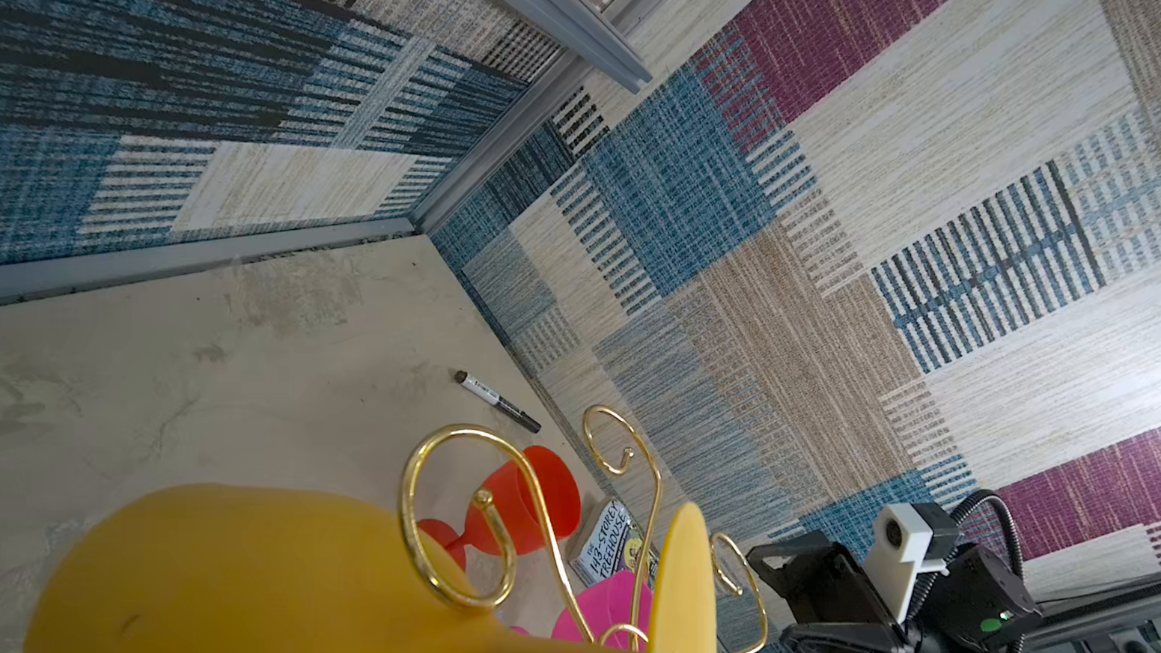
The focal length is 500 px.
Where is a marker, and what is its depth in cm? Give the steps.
Location: (465, 377)
Opposite edges: (456, 373), (540, 430)
Size in pixels = √((540 − 456)² + (430 − 373)²) = 102 px
True size ≈ 14.3 cm
Distance from the camera = focal length × true size / size in pixels = 500 × 14.3 / 102 = 70.1 cm
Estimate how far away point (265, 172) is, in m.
0.48
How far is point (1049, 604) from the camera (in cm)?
78.3
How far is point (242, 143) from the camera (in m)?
0.43
